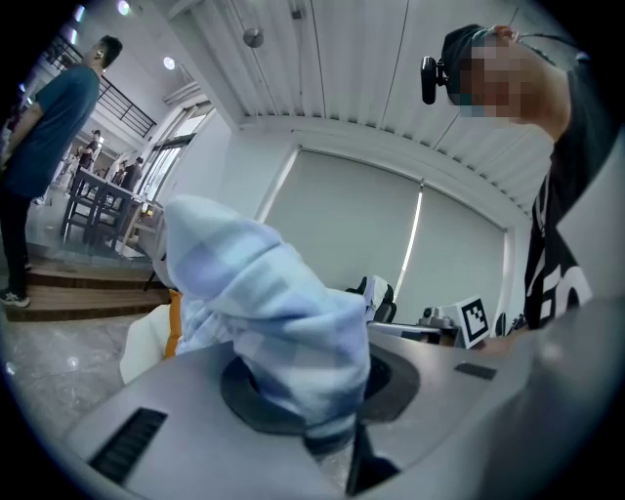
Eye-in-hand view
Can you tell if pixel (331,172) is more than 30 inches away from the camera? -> Yes.
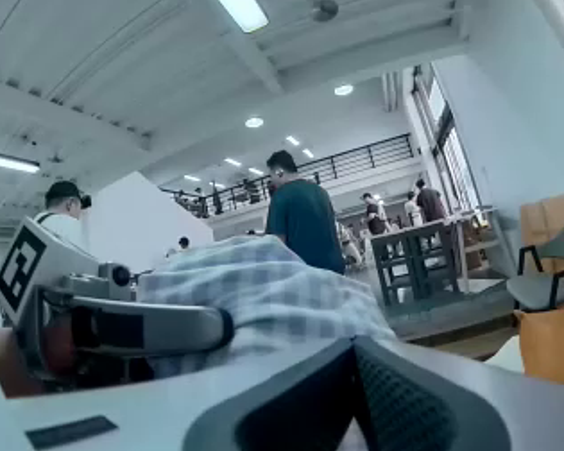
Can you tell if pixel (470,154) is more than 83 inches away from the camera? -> Yes.
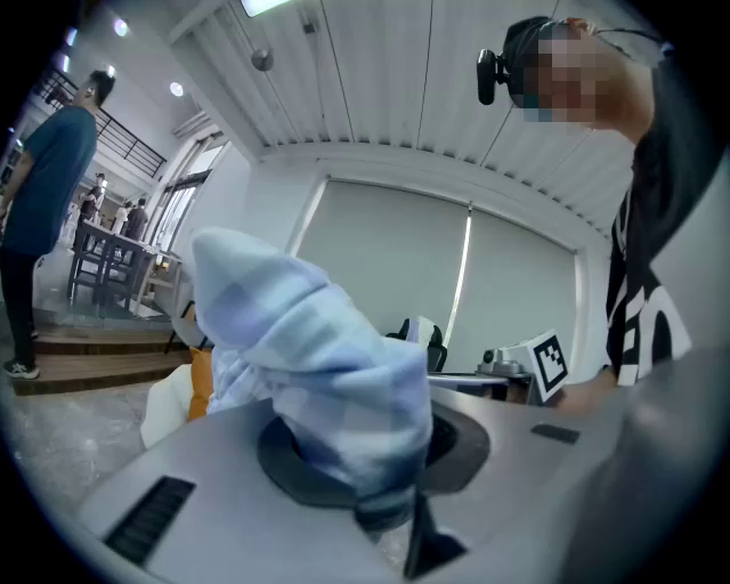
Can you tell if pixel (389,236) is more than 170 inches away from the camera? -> No.
